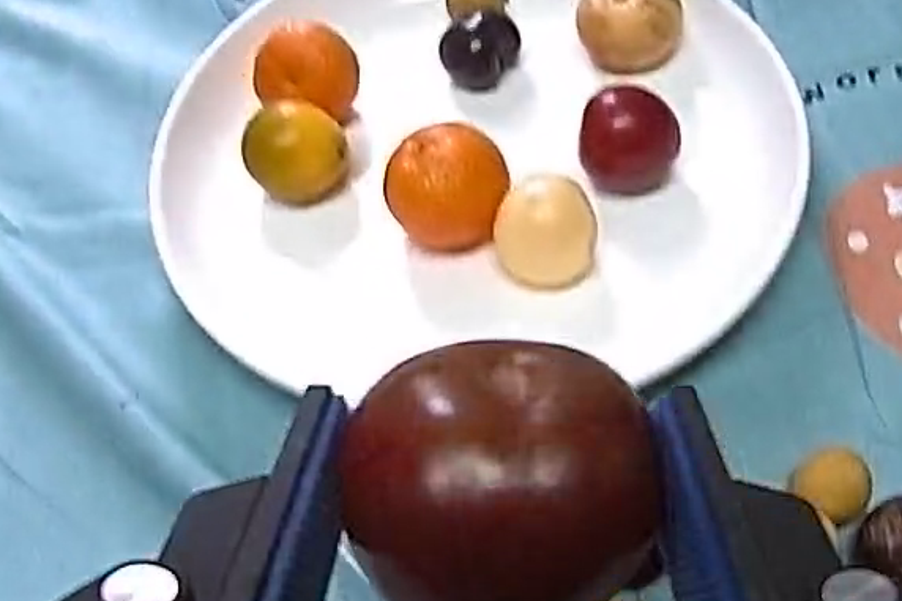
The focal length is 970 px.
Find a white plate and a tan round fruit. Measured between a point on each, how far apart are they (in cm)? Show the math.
White plate: pixel (324, 295), depth ≈ 35.1 cm
Tan round fruit: pixel (543, 224), depth ≈ 33.1 cm
Gap in the image plane ≈ 8.4 cm
Depth gap = 35.1 - 33.1 = 2.0 cm
Straight-line distance = √(gap in the image plane² + depth gap²) = √(8.4² + 2.0²) = 8.6 cm
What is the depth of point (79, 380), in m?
0.327
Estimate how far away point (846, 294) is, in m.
0.341
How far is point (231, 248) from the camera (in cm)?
35.9
